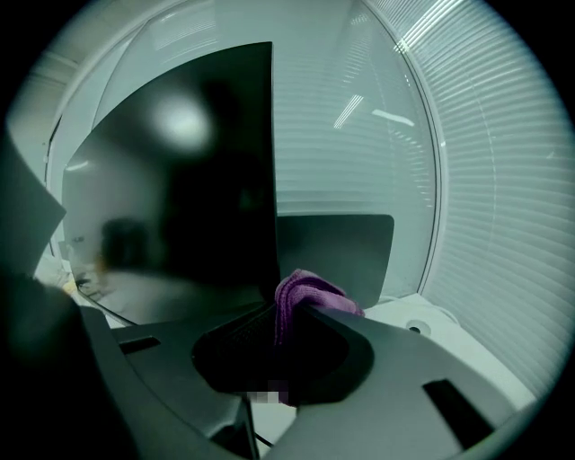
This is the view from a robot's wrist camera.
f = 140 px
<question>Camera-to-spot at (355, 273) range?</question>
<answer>10 inches.</answer>
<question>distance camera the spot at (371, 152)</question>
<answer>10 inches.</answer>
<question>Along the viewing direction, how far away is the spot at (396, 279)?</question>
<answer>13 inches.</answer>
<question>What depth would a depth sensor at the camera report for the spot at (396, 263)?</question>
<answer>12 inches.</answer>
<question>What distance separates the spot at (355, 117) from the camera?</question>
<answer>10 inches.</answer>
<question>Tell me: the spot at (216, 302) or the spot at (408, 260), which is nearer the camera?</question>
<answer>The spot at (216, 302).</answer>
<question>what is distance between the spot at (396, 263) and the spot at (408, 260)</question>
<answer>2 inches.</answer>
